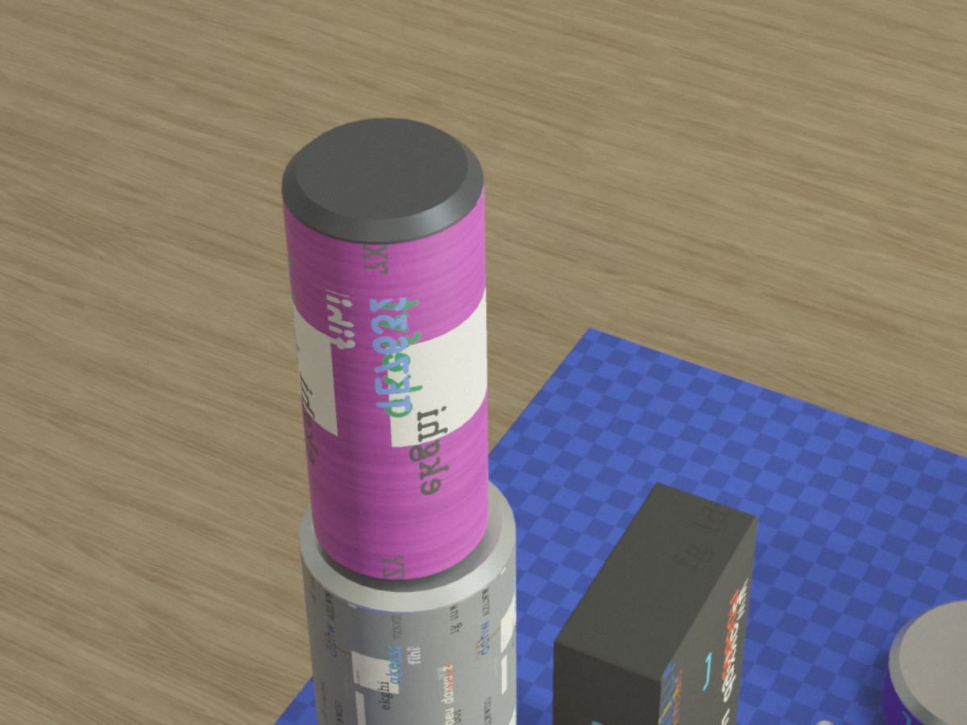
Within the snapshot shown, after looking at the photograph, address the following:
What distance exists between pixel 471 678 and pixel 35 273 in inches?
75.22

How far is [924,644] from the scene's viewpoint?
0.915 metres

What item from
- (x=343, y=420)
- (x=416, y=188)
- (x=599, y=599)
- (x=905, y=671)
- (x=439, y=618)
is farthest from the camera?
(x=905, y=671)

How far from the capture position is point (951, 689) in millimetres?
896

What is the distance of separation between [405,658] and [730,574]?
0.579ft

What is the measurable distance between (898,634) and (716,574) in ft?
0.668

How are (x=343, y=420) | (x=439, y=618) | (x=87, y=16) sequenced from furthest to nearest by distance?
1. (x=87, y=16)
2. (x=439, y=618)
3. (x=343, y=420)

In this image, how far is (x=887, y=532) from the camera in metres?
1.014

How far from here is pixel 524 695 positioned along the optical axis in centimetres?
94.1

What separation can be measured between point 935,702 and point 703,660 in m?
0.172

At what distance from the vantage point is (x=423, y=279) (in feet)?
1.767

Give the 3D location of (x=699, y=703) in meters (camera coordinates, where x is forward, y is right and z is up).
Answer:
(0.781, 0.081, -0.127)

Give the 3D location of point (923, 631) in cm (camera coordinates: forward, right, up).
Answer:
(92.1, 19.4, -11.9)

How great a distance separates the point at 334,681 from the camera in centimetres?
64.9

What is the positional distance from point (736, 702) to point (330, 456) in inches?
12.36

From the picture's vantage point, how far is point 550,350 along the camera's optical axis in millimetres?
2353

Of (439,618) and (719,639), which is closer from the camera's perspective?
(439,618)

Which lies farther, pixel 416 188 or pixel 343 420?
pixel 343 420

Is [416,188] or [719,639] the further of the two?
[719,639]

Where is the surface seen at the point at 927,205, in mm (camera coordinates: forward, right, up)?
(2546, 541, 191)

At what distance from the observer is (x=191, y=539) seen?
2.139 m

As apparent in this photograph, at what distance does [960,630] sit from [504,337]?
1469 mm

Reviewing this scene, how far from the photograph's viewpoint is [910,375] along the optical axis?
2314 mm
